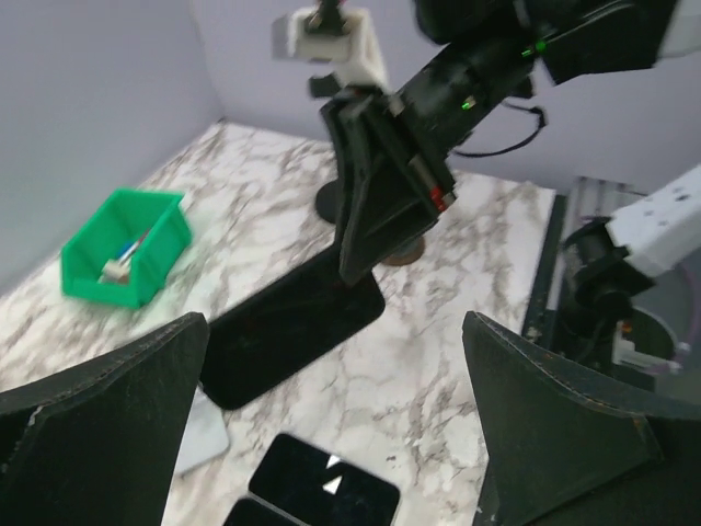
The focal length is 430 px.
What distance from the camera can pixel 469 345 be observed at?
141 mm

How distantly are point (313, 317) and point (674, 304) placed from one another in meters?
0.508

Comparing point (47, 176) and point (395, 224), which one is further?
point (47, 176)

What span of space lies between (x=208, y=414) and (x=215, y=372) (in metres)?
0.226

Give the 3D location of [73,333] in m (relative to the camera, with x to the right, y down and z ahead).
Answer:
(-0.385, 0.090, 0.584)

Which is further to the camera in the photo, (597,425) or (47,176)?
(47,176)

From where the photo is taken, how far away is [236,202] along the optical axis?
0.754 meters

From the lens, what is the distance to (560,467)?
8.1cm

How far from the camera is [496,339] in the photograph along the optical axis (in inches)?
4.59

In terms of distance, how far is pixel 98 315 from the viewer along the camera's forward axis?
604mm

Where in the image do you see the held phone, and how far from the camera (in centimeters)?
(290, 334), 31.4 centimeters

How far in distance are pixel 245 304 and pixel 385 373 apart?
0.267 m

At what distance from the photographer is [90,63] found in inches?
26.42

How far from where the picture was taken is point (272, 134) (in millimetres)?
902

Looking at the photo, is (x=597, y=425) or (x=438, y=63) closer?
(x=597, y=425)

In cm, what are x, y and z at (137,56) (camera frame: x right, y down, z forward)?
(-37.8, -37.0, 74.1)

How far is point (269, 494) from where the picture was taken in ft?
1.392

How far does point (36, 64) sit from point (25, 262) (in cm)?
29.5
